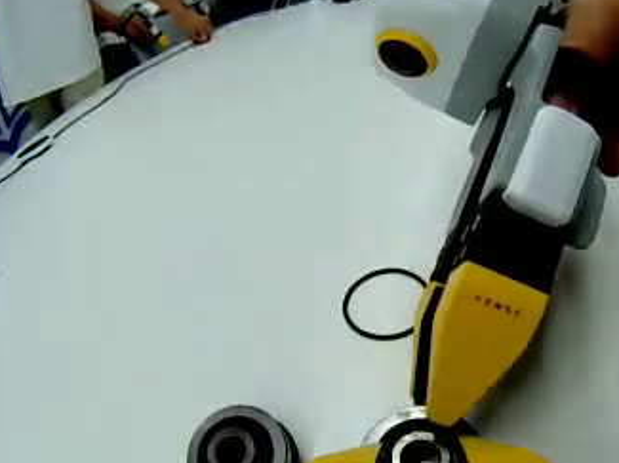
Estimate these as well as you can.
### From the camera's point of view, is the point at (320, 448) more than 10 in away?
No

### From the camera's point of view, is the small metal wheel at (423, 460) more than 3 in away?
Yes

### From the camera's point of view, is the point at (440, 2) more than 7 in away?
No

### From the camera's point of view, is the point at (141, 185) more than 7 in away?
Yes

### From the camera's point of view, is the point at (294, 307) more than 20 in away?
No

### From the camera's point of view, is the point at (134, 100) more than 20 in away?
Yes

